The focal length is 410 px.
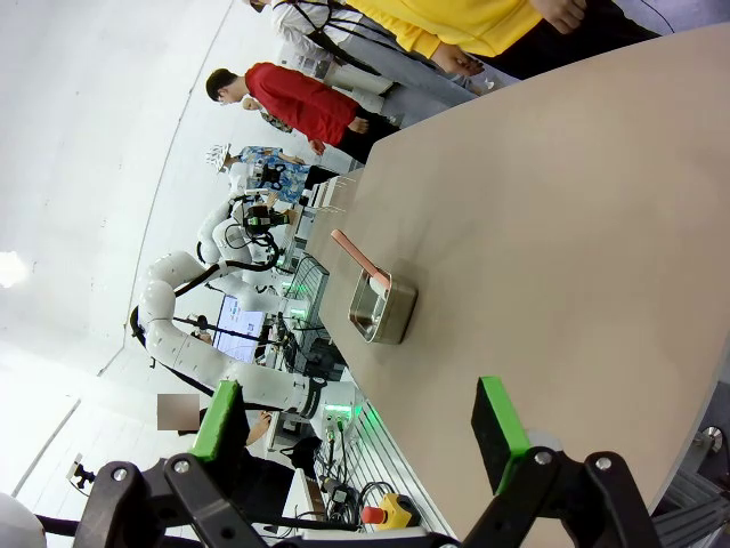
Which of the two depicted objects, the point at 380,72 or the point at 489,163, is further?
the point at 380,72

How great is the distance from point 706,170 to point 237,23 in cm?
527.0

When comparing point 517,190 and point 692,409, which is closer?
point 692,409

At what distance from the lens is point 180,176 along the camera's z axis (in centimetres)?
432.2

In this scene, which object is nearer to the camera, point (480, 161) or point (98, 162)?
point (480, 161)

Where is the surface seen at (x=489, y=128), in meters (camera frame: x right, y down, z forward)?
(0.197, -0.248, 0.620)

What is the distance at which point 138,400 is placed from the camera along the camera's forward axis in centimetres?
376.5

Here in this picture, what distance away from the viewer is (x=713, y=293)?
0.758 ft

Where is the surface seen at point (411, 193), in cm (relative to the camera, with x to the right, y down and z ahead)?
(9.1, -18.7, 86.4)

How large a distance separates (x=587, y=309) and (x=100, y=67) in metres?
5.445

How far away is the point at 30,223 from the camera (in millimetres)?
3712

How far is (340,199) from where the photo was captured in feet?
7.661

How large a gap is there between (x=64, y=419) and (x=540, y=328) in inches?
160.06

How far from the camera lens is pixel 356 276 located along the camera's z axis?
41.43 inches

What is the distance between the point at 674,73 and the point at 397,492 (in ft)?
2.960

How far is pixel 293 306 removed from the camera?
2268mm

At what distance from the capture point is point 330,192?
2.404 meters

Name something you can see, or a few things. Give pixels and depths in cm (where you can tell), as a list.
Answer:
- pan (382, 314)
- table (593, 228): 37.1 cm
